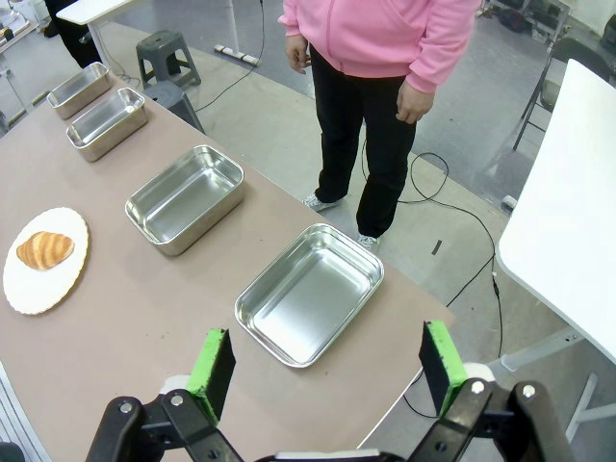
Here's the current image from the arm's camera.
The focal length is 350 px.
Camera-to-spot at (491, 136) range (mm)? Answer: The spot at (491, 136) sits about 1914 mm away.
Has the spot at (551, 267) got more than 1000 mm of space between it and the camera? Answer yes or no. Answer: no
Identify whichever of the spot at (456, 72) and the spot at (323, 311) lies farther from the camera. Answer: The spot at (456, 72) is farther.
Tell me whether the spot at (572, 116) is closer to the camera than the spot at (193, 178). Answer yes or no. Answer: no
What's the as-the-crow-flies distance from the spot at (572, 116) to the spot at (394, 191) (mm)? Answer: ~687 mm
